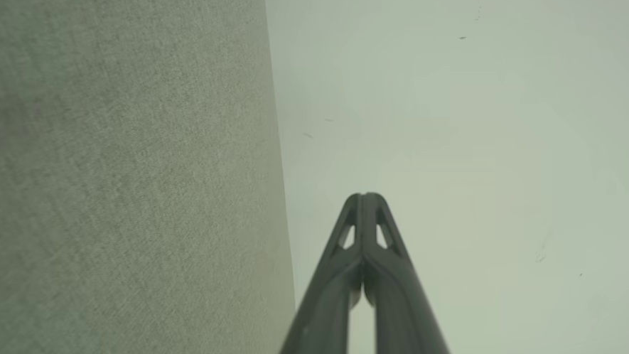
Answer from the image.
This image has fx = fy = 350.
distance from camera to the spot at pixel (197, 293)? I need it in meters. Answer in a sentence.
In this image, the depth of the spot at pixel (197, 293) is roughly 0.200 m.
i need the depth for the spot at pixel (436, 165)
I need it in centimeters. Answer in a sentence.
The spot at pixel (436, 165) lies at roughly 56.1 cm from the camera.
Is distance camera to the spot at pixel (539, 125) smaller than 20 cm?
Nope
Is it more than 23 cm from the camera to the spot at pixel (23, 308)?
Nope
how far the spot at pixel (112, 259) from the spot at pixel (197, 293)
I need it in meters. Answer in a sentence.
Measured point to point, the spot at pixel (112, 259) and the spot at pixel (197, 293) are 0.074 m apart.
